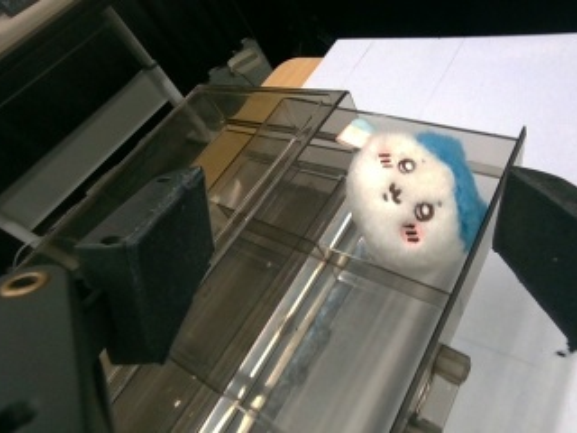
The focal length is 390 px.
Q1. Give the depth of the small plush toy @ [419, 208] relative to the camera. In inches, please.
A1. 6.1

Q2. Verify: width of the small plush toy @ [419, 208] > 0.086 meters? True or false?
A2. false

